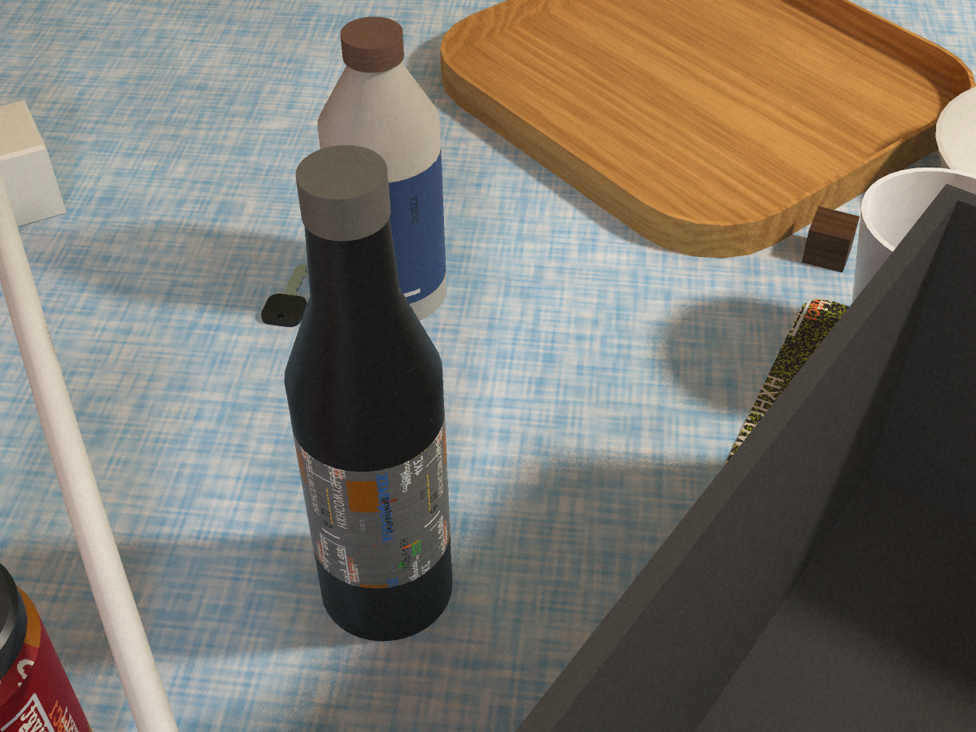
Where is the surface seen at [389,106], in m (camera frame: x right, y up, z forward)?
(-0.048, 0.126, 0.609)

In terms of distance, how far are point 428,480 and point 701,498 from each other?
13.6 cm

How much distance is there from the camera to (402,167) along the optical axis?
622 mm

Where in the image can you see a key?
(286, 302)

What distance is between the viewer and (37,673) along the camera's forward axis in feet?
1.364

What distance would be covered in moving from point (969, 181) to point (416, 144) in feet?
0.901

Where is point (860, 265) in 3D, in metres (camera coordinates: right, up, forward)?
(0.182, 0.049, 0.612)

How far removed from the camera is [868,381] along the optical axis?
19.73 inches

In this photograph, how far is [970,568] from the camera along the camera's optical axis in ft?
1.874

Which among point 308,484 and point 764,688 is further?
point 764,688

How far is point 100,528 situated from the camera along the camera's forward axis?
39.9 centimetres

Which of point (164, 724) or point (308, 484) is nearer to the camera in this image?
point (164, 724)

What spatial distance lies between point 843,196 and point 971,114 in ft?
0.323

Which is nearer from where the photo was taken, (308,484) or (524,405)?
(308,484)

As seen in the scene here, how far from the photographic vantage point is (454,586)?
0.571 metres

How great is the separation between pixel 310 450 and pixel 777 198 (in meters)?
0.407

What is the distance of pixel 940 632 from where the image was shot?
1.796ft

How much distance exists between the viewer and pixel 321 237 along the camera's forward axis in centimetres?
41.2

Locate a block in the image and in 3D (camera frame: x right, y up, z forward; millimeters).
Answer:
(830, 239), at (195, 72, 712)
